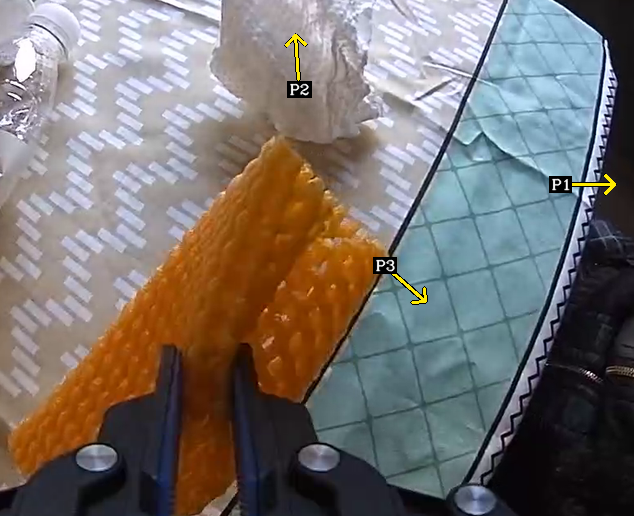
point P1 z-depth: 112.8 centimetres.
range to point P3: 22.8 centimetres.
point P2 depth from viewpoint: 21.1 centimetres.
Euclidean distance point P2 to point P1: 120.9 centimetres.
